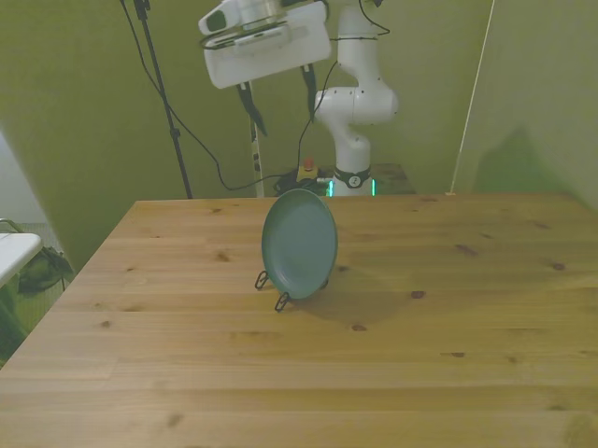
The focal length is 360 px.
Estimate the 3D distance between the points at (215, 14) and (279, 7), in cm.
9.4
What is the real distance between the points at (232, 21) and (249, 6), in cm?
3.4
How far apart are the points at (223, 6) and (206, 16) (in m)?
0.03
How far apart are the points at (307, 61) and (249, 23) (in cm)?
10.4
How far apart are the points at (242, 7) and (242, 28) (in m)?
0.04
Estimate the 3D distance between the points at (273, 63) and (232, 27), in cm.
7.9
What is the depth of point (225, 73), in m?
0.58
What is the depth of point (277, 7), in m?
0.53
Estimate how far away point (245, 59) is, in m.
0.57
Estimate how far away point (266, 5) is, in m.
0.52
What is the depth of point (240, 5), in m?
0.51
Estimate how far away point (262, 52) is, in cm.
56.9
